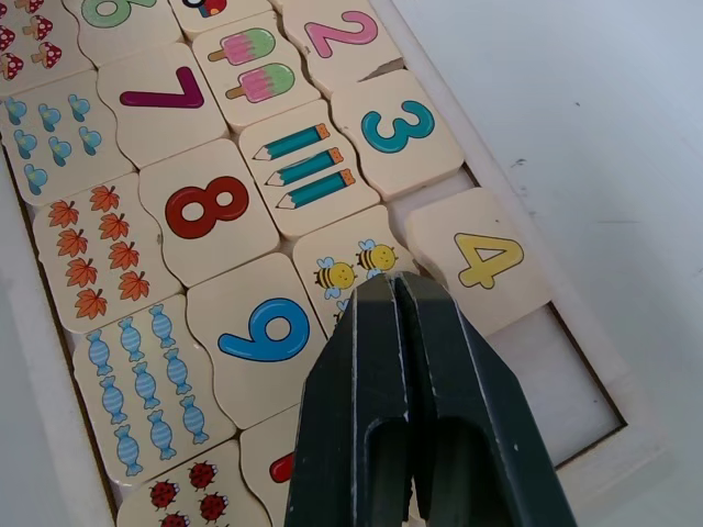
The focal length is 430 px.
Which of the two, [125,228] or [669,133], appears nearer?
[125,228]

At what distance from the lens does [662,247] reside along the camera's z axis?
11.9cm

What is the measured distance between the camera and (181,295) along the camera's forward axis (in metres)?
0.104

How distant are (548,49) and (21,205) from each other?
161mm

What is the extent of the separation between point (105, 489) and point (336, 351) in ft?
0.214

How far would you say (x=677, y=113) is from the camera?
13.3cm

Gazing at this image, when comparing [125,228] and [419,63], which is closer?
[125,228]

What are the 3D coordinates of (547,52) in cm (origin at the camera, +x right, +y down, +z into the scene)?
(6.3, -6.7, 13.7)

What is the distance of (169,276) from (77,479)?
0.158 feet

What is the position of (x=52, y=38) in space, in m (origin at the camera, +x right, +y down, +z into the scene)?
(-0.087, -0.065, 0.124)

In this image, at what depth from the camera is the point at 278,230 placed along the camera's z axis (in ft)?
0.362

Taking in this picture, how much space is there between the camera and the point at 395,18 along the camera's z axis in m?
0.135

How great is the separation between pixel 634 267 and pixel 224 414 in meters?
0.113

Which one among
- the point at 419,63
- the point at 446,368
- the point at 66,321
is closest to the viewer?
the point at 446,368

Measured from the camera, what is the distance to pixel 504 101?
0.427ft

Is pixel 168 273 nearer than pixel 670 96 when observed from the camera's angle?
Yes

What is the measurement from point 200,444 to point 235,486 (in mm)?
12

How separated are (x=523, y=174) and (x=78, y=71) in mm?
130

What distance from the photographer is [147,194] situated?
0.111m

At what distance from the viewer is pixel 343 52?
128 millimetres

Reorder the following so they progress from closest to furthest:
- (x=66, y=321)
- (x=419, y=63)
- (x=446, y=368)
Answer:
(x=446, y=368), (x=66, y=321), (x=419, y=63)

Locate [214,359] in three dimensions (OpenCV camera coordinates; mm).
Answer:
(-32, 23, 100)

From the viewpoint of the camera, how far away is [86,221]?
0.355 feet
